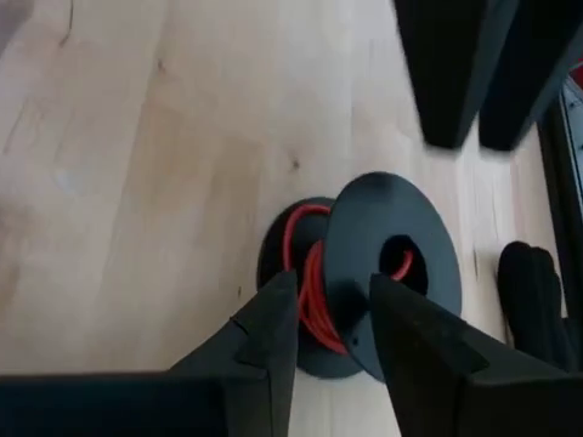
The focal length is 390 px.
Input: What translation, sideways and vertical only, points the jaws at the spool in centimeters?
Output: right by 1.6; up by 1.2
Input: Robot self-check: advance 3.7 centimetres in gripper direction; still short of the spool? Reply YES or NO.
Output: NO
